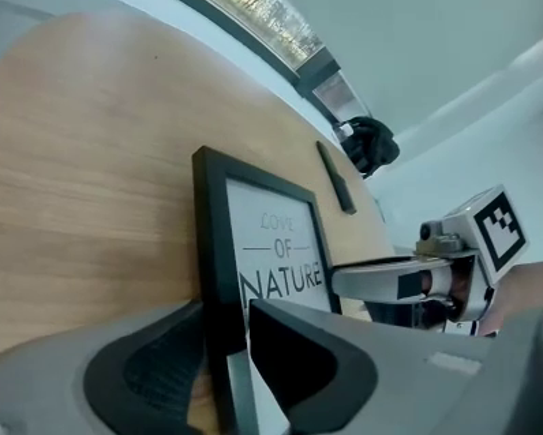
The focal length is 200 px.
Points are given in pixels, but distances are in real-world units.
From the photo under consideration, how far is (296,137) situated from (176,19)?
45.9 centimetres

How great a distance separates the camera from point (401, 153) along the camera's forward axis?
150.0 cm

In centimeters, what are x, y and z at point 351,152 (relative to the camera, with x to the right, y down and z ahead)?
(48.2, -37.7, 119.3)

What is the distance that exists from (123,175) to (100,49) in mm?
131

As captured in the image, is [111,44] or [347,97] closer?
[111,44]

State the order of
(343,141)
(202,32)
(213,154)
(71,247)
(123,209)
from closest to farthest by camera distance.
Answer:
(71,247), (123,209), (213,154), (202,32), (343,141)

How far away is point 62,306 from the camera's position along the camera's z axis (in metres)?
0.06

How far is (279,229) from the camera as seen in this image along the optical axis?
6.00 inches

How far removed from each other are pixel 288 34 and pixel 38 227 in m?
1.13

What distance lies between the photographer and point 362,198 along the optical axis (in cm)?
63.0

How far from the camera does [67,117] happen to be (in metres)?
0.07

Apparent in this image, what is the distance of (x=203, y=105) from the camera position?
7.33 inches

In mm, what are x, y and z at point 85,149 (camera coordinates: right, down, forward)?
(-104, -38, 82)

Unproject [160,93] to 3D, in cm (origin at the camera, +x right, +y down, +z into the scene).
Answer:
(-9.3, -11.0, 14.3)

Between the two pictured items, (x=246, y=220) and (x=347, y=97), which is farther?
(x=347, y=97)

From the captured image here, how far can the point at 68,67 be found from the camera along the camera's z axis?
7.8 cm

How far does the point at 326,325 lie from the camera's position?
0.269ft

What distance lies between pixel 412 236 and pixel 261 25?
7.397 ft

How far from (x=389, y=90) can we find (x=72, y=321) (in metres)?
1.42

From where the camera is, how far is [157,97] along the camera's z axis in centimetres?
13.9

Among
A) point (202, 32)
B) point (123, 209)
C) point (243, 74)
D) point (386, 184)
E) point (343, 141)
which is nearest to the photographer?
point (123, 209)

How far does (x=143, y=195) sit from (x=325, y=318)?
0.12 m

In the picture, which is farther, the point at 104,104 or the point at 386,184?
the point at 386,184
